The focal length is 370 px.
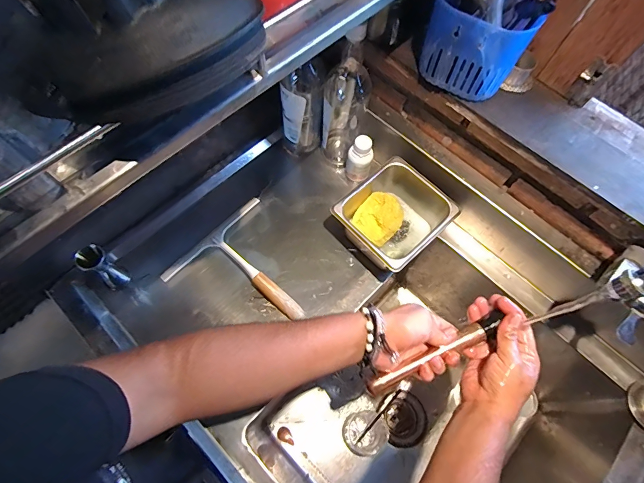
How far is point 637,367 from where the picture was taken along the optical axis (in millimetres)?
626

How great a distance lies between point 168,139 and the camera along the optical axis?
1.014 ft

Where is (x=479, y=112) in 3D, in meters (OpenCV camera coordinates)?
(0.235, -0.191, 0.550)

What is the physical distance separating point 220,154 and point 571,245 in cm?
64.0

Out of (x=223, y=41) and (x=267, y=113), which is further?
(x=267, y=113)

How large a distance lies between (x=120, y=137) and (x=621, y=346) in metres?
0.79

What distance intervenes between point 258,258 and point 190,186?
0.20 metres

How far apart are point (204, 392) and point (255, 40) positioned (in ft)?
0.99

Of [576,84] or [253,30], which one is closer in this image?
[253,30]

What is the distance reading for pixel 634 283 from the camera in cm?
31.4

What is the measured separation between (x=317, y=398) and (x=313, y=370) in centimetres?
49.7

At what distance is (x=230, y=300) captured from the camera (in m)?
0.66

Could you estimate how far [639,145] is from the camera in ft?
1.76

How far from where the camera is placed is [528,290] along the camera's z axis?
2.259 feet

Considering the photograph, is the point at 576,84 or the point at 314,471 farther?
the point at 314,471

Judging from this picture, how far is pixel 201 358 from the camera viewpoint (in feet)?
1.14

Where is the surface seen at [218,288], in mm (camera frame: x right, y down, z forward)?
(-187, 86, 669)

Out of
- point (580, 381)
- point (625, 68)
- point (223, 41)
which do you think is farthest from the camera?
point (625, 68)

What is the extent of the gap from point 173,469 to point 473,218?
59.8cm

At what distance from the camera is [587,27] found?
1.613 feet

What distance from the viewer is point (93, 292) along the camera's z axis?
2.154 ft

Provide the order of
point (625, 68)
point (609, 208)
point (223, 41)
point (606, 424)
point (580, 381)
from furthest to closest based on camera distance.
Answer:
point (625, 68), point (580, 381), point (606, 424), point (609, 208), point (223, 41)

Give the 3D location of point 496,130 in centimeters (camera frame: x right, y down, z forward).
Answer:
(25.9, -16.4, 54.9)
